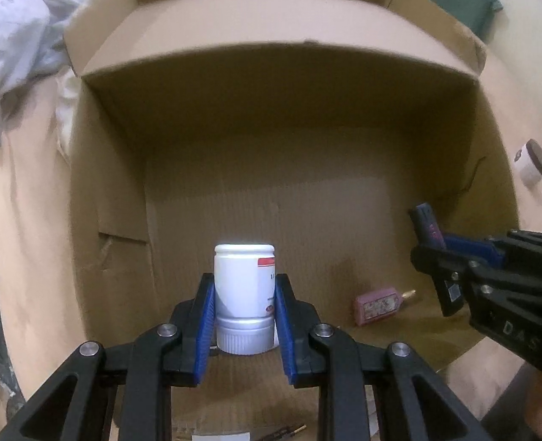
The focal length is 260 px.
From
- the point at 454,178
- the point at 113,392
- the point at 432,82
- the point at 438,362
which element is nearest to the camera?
the point at 113,392

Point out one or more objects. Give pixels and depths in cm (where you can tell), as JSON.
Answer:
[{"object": "white jar", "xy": [244, 297], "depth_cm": 10.1}, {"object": "small battery", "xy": [281, 433], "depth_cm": 15.7}, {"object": "small round tub", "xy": [531, 165]}, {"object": "cardboard box", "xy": [112, 187], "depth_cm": 13.1}, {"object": "small pink bottle", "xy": [376, 305], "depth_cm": 19.4}]

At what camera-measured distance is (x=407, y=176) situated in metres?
0.229

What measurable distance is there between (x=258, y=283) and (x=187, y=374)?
0.048 metres

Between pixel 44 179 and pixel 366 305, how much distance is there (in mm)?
343

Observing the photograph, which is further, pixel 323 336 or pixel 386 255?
pixel 386 255

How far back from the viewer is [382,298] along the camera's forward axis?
196mm

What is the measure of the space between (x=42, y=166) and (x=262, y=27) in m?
0.275

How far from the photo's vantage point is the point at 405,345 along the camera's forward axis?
0.071 meters

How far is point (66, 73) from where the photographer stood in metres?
0.202

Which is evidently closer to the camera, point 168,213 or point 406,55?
point 406,55

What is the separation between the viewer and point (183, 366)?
0.065 m

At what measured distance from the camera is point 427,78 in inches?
5.64

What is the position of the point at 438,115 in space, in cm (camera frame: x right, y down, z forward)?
(16.3, -9.7, 19.8)

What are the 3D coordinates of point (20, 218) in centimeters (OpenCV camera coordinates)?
(-26.9, 0.0, 18.4)

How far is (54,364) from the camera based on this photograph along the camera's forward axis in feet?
0.474

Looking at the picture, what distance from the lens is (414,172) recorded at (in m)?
0.231

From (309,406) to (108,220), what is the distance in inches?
5.62
